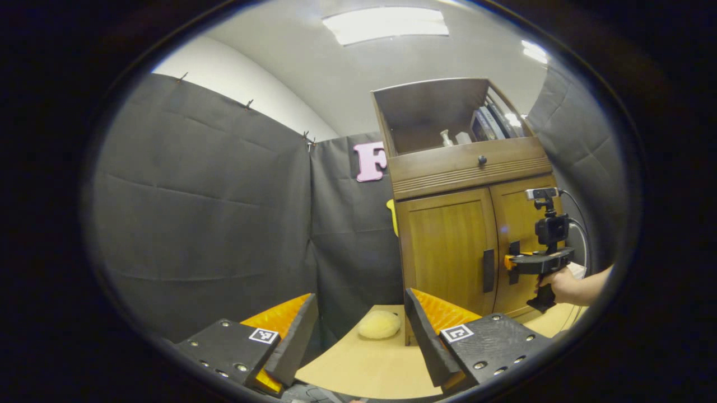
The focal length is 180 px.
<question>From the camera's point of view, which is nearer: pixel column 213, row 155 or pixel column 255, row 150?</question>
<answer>pixel column 213, row 155</answer>
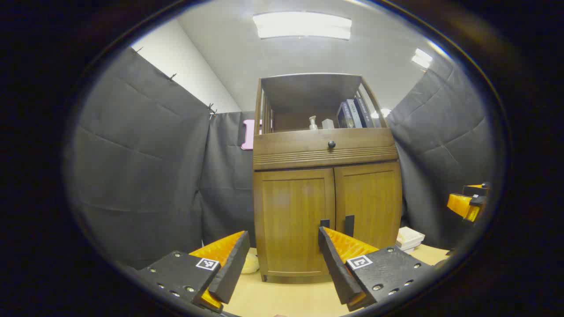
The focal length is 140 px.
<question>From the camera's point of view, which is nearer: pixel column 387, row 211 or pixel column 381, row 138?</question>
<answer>pixel column 387, row 211</answer>
